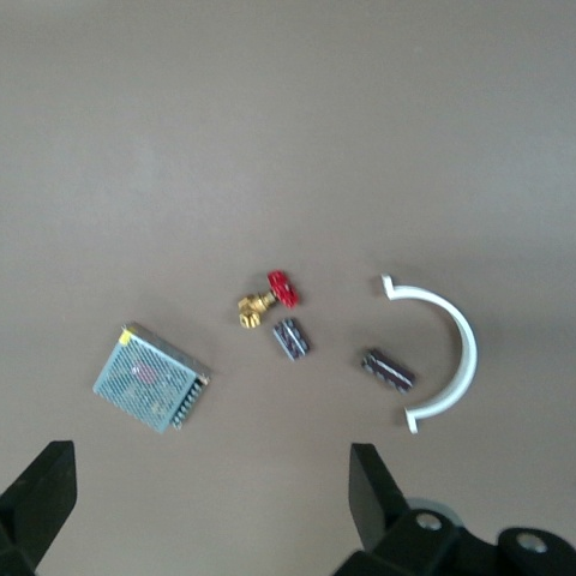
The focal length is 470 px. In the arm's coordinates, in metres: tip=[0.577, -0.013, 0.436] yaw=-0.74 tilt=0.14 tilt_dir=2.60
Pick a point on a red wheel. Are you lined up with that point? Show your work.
Red wheel: at (281, 287)
Where the gripper would land: (282, 300)
Error right in the picture ≈ 0.002 m
Error up in the picture ≈ 0.022 m
Picture right, in the arm's axes = (cos(yaw), sin(yaw)) = (cos(-0.74), sin(-0.74)) = (0.738, -0.674)
Picture up, in the arm's axes = (-sin(yaw), cos(yaw)) = (0.674, 0.738)
Move = error right × picture right + error up × picture up = 0.002 × (0.738, -0.674) + 0.022 × (0.674, 0.738) = (0.016, 0.015) m
Target = tip + move = (0.577, -0.013) + (0.016, 0.015) = (0.593, 0.002) m
Length of the move = √(0.016² + 0.015²) = 0.022 m
Lined up (within 0.02 m)? 0.022 ≥ 0.02, so no
